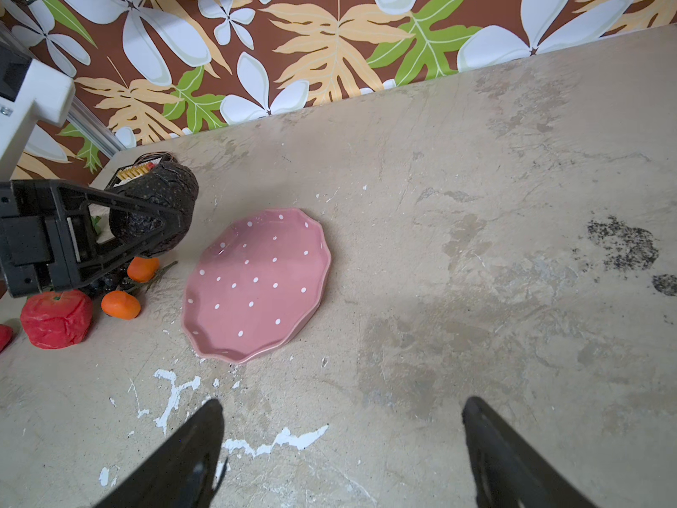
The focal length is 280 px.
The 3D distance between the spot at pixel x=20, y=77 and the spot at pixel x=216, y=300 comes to 24.5 centimetres.
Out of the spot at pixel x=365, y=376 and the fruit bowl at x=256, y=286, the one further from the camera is the fruit bowl at x=256, y=286.
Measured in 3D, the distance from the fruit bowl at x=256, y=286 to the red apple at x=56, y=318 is 26.9 centimetres.
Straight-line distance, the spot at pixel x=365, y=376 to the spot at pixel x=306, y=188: 27.1 centimetres.
